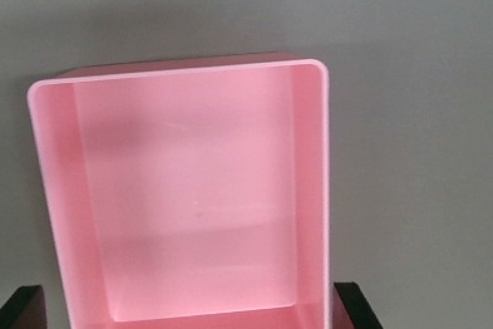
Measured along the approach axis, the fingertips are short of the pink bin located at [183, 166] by 13.8 in.
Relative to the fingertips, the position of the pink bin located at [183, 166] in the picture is higher.
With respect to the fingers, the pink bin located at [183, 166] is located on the left.
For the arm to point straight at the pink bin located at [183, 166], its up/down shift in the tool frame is 1.4 in down.
